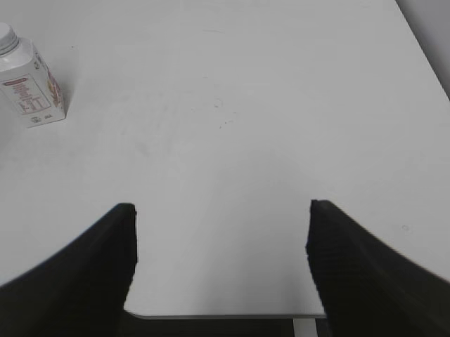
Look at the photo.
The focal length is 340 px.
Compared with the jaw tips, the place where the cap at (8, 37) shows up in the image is higher.
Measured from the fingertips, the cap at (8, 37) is 14.6 inches away.
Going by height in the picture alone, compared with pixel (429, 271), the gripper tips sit higher.
